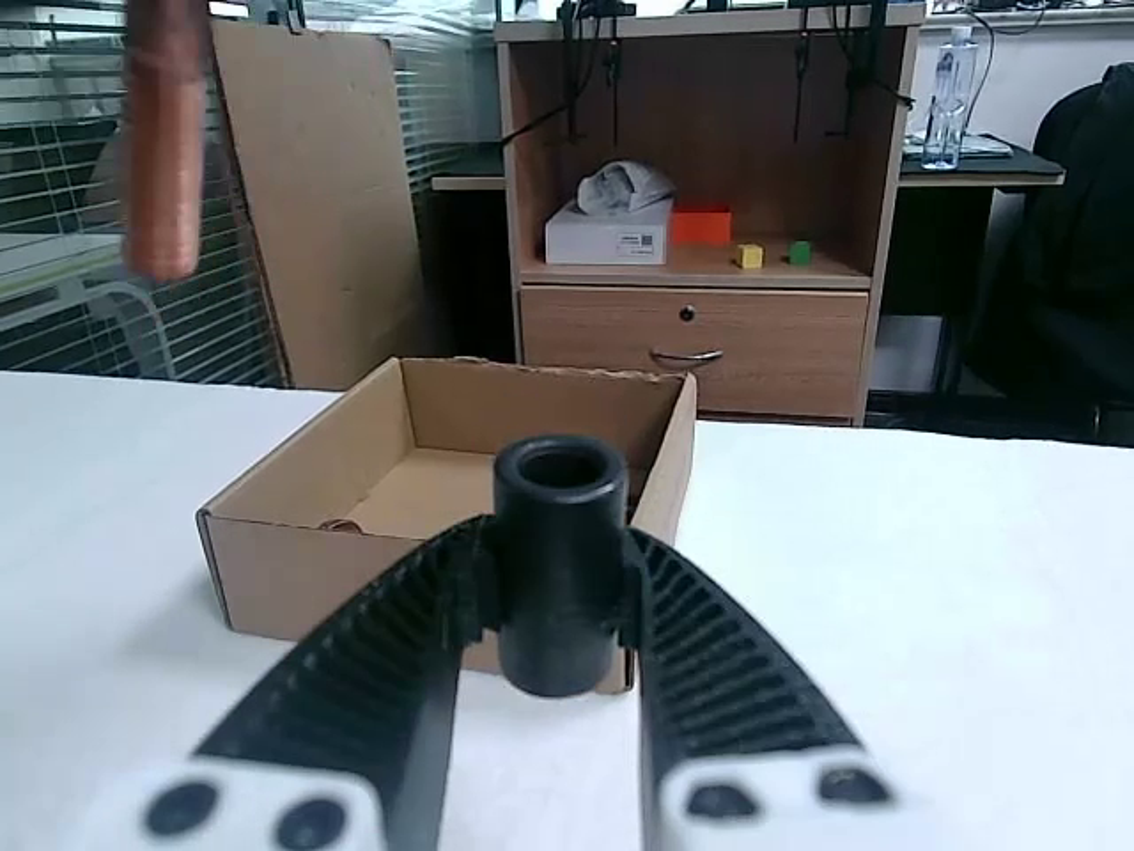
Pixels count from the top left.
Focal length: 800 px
**Find the depth of the black sleeve. Report lengths in inches.**
roughly 4.4 inches

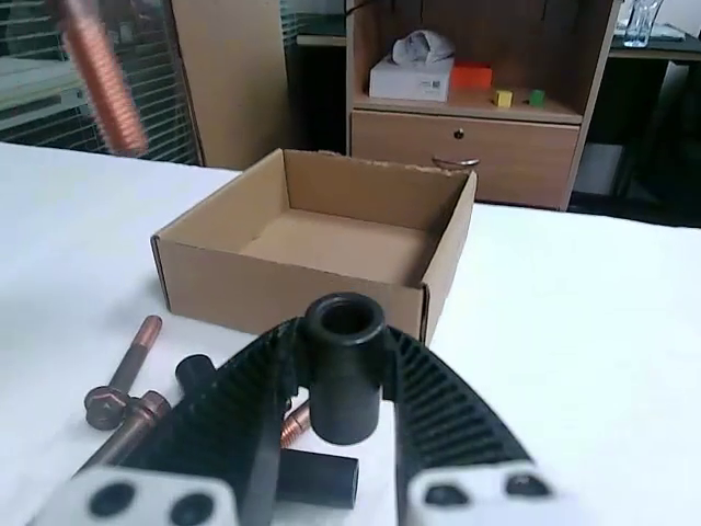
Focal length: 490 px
**Find the depth of the black sleeve. Report lengths in inches.**
roughly 4.8 inches

